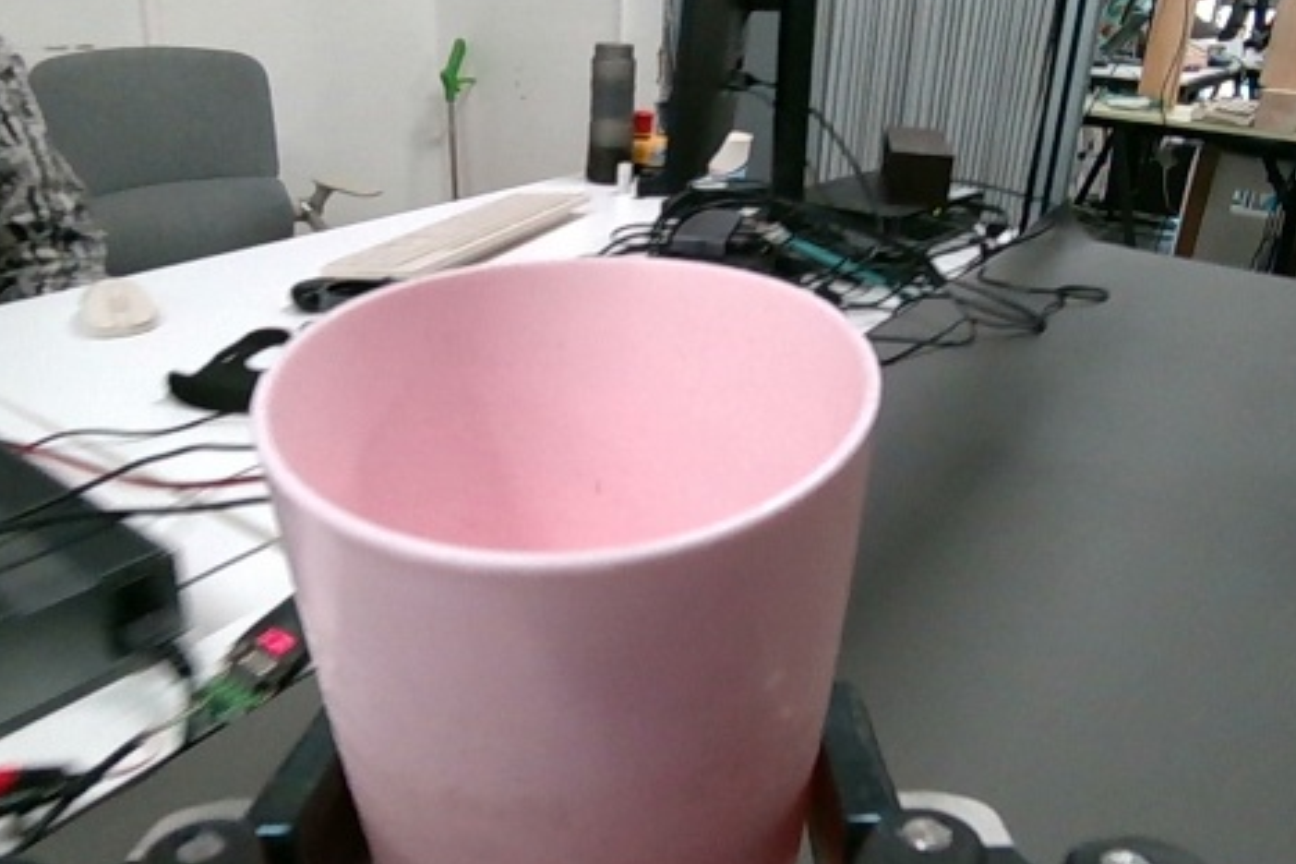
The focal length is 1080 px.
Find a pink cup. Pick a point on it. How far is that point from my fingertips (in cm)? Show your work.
Where the fingertips would meet: pixel (598, 782), depth ~ 16.4 cm
Pink cup: pixel (566, 483), depth ~ 16.0 cm
Forward = object depth - fingertip depth = 16.0 - 16.4 = -0.4 cm
Right of the fingertips ~ -0.4 cm
Down from the fingertips ~ -4.6 cm
Distance = sqrt(forward**2 + right**2 + down**2) = sqrt((-0.4)**2 + (-0.4)**2 + (-4.6)**2) = 4.6 cm
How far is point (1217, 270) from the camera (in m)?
1.350
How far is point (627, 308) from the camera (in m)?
0.151
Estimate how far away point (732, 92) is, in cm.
117.9
